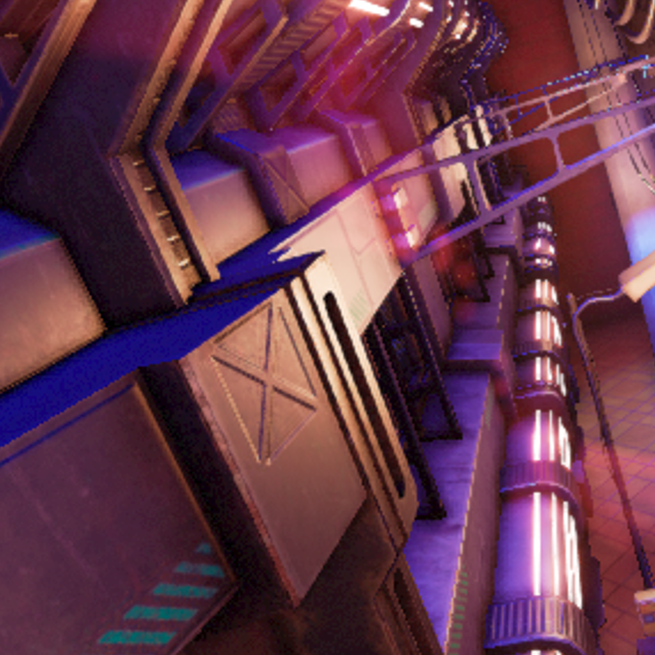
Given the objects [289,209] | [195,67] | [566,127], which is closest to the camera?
[195,67]

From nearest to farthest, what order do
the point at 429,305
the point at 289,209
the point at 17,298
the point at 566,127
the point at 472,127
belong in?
the point at 17,298 < the point at 289,209 < the point at 566,127 < the point at 429,305 < the point at 472,127

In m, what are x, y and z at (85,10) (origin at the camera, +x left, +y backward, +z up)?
(0.58, -2.06, 0.81)

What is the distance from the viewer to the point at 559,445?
7.00 m

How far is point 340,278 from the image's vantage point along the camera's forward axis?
3.91 metres

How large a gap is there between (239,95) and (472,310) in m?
5.70

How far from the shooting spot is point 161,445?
1.94 meters

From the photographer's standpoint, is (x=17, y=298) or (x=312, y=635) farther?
(x=312, y=635)

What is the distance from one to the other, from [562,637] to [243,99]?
12.7ft

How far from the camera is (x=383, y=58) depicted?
603 centimetres

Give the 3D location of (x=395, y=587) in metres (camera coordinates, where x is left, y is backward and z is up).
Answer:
(-0.28, -2.90, -1.03)

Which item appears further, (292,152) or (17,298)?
(292,152)

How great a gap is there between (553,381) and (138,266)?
20.1ft

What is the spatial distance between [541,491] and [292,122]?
3629mm

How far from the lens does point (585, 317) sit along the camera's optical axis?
22.3 metres

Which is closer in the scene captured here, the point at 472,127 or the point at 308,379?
the point at 308,379

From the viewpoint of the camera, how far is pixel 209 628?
7.28 ft

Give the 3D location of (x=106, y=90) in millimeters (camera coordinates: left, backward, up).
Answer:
(604, -2316, 683)

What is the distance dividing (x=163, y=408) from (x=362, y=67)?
217 inches

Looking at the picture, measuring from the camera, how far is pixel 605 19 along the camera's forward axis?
53.0 ft

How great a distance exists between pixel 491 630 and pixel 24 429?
3.85 meters

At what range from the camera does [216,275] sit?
2.75 metres

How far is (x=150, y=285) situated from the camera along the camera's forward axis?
2499mm
